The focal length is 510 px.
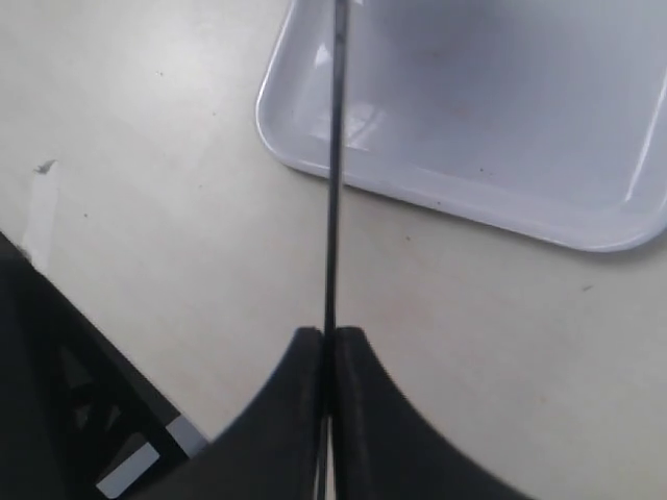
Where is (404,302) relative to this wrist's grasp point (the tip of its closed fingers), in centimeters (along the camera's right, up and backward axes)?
(3.3, -0.1, -11.0)

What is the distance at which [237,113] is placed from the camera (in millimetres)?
272

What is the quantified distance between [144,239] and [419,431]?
230 mm

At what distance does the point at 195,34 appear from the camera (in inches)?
11.35

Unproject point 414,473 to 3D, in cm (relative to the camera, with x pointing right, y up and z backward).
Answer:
(1.0, -3.0, -6.4)

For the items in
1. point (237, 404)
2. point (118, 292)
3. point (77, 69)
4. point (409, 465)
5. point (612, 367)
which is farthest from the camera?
point (77, 69)

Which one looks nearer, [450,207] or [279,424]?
[279,424]

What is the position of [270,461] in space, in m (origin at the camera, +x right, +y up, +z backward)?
(-0.008, -0.030, -0.066)

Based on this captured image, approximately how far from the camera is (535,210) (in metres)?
0.218

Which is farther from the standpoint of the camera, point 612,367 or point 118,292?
point 118,292

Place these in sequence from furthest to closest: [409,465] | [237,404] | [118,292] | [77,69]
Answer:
[77,69]
[118,292]
[237,404]
[409,465]

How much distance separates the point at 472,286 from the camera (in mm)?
223

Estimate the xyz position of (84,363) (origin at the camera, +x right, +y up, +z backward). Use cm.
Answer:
(-14.5, -7.9, -30.5)

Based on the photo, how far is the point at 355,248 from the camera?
24.1 centimetres

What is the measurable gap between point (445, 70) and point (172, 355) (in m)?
0.192

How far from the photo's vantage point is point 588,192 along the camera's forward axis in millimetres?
215

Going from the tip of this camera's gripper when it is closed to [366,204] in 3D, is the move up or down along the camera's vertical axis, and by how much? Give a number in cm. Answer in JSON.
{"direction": "up", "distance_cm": 4.3}

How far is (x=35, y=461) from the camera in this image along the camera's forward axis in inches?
11.41

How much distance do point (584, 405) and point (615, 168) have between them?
97 millimetres

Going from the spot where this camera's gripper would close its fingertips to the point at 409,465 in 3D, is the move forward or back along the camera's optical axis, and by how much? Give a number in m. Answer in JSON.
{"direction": "back", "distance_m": 0.054}

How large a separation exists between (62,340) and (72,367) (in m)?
0.023

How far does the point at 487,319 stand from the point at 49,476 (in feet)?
0.847

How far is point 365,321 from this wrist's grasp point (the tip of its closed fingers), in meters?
0.115

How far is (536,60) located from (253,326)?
7.03 inches

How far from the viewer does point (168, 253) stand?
26.9 centimetres

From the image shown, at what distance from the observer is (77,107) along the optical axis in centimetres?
30.3
